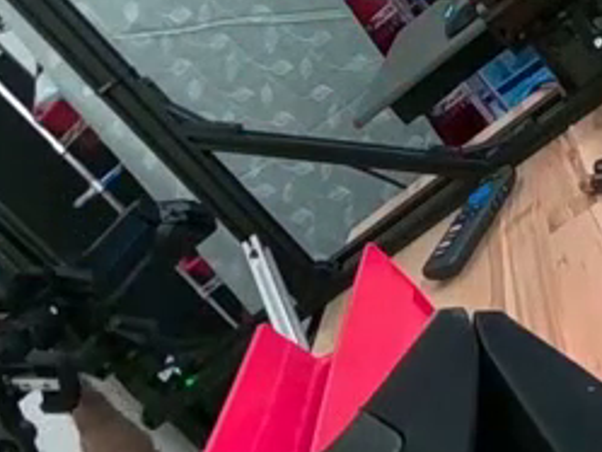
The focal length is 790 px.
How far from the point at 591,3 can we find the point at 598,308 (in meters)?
0.38

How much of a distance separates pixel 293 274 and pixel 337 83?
4.758ft

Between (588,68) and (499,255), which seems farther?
(588,68)

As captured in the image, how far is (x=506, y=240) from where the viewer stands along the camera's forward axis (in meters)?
0.62

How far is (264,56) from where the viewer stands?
7.411 feet

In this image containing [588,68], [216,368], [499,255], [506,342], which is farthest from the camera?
[216,368]

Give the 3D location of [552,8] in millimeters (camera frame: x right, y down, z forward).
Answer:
(229, -198, 685)

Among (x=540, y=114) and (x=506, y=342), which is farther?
(x=540, y=114)

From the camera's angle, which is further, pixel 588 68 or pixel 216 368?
pixel 216 368

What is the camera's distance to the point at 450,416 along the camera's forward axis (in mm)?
71

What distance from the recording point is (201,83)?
2318mm

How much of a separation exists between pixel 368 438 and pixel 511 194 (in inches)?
25.94

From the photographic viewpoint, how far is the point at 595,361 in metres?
0.41

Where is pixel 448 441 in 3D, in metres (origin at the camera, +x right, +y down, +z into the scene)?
(0.013, 0.019, 0.067)

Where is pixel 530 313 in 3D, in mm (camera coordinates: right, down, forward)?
(153, 58, 506)

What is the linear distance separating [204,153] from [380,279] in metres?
0.36

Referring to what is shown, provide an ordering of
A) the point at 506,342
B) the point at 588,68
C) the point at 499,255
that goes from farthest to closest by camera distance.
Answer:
1. the point at 588,68
2. the point at 499,255
3. the point at 506,342

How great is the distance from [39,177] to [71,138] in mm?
196

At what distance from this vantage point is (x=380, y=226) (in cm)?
90.3

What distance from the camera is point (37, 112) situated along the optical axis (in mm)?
2198

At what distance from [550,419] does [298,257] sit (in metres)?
0.82

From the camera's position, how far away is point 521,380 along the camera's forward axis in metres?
0.08

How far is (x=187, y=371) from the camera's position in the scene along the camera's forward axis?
1.07 meters
